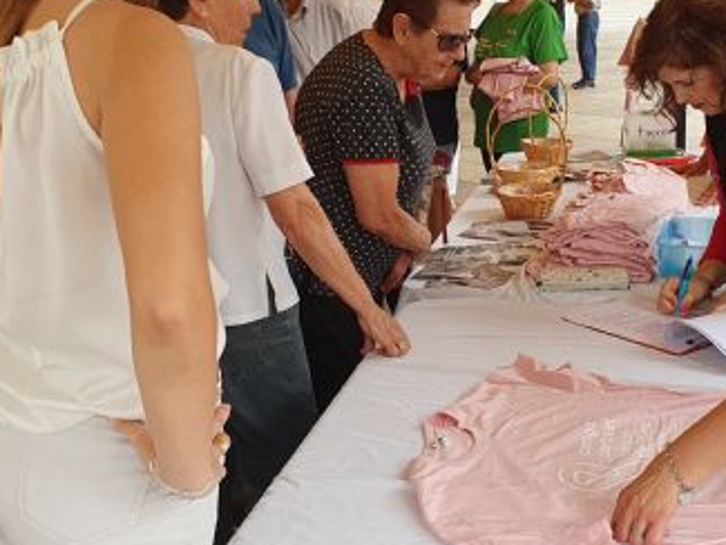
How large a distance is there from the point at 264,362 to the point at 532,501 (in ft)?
2.19

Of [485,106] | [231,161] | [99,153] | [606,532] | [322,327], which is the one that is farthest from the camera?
[485,106]

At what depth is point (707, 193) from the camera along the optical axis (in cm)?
292

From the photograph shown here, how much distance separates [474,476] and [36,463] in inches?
23.7

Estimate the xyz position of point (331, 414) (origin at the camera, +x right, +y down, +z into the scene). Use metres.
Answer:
(-0.05, 0.23, 1.63)

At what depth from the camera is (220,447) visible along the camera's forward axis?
1.07 m

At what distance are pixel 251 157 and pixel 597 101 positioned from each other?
930 centimetres

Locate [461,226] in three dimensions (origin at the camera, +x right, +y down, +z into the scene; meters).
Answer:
(0.28, -0.13, 2.85)

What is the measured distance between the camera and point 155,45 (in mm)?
894

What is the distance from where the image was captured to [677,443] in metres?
1.21

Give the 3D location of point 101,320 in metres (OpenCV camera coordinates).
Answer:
(-0.27, 0.05, 1.03)

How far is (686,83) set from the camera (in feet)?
6.30

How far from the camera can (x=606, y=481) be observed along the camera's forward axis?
1344 mm

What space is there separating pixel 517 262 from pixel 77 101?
5.41ft

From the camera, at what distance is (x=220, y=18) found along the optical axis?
1.97 m

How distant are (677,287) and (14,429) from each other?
1388 millimetres

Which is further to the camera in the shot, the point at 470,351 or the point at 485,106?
the point at 485,106

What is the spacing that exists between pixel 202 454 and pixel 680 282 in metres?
1.31

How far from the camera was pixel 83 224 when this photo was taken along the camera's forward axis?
0.98 metres

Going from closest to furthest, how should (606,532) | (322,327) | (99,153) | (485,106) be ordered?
(99,153) → (606,532) → (322,327) → (485,106)

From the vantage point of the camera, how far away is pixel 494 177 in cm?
306

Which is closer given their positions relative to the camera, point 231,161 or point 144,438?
point 144,438
